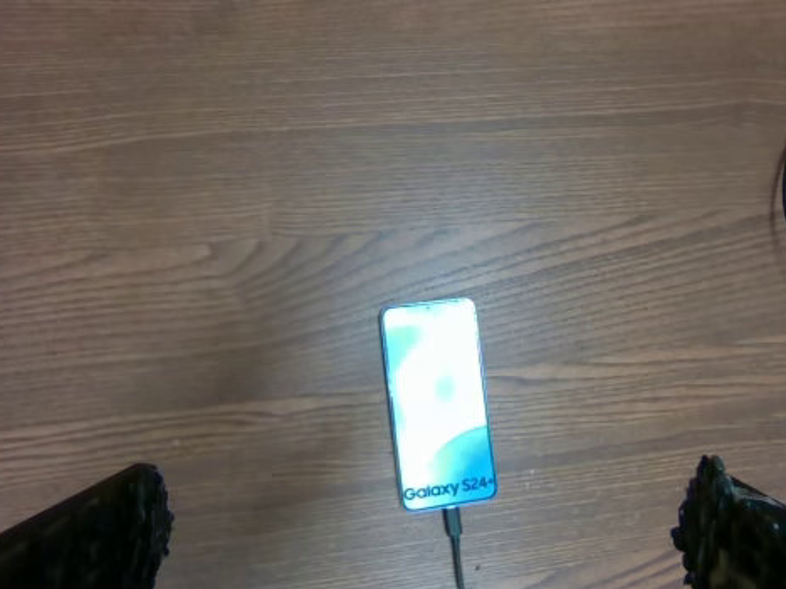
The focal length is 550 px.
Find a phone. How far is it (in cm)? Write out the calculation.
Pixel: (435, 376)
Edges: (426, 302), (449, 505)
Size in pixels = sqrt((449 - 426)^2 + (505 - 302)^2) = 204 px
Real size: about 15.8 cm
Depth = focal length * real size / size in pixels = 550 * 15.8 / 204 = 42.6 cm
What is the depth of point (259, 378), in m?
0.414
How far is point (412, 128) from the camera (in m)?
0.457
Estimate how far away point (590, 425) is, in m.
0.452
